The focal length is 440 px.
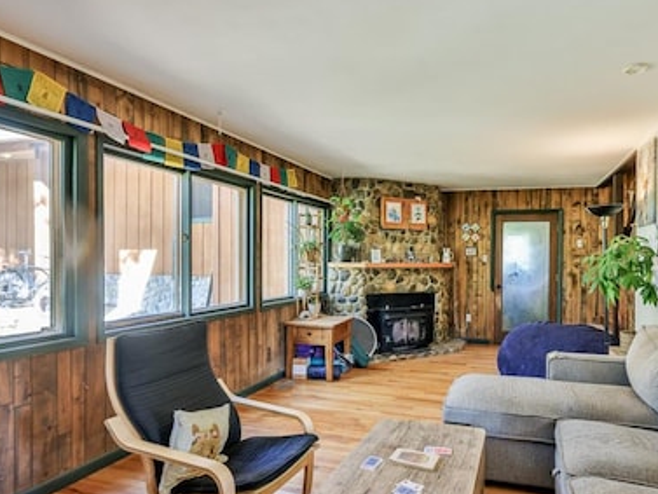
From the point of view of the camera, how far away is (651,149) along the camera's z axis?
336cm

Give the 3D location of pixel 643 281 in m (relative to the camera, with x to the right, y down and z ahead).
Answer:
(2.43, 0.27, 3.07)

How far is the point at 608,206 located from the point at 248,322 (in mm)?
3374

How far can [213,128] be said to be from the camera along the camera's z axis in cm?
393

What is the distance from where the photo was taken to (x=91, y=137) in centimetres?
295

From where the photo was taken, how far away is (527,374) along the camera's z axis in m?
3.39

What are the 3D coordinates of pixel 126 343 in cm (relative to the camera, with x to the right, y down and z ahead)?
(-92, 46, 226)

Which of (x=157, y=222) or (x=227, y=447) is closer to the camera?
(x=227, y=447)

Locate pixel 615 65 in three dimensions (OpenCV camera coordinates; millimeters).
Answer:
(1614, -1016, 2308)

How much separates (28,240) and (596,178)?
588 cm

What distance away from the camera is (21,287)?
2.69 m

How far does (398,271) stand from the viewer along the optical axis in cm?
609

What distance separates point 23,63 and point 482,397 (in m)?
3.03

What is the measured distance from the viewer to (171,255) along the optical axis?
12.2 feet

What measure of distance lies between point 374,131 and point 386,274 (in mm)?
2560

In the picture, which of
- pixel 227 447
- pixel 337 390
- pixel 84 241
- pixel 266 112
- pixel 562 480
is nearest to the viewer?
pixel 562 480

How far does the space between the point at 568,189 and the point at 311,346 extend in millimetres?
4428

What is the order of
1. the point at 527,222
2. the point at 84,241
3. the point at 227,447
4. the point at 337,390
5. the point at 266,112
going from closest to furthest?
the point at 227,447, the point at 84,241, the point at 266,112, the point at 337,390, the point at 527,222

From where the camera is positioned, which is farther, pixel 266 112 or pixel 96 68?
pixel 266 112

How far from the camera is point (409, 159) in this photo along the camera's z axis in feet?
16.1

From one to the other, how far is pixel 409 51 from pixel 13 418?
2754 millimetres

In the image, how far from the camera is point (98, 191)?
9.80 feet

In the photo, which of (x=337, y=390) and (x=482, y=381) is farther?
(x=337, y=390)
